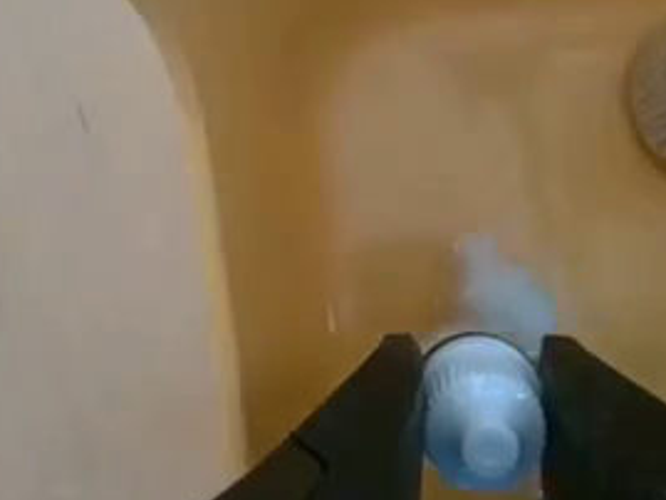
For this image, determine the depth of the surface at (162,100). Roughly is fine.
Approximately 156 mm.
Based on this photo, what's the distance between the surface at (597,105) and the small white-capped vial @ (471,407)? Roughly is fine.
Just about 83 mm.
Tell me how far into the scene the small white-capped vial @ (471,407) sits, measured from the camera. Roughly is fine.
91 mm or so.
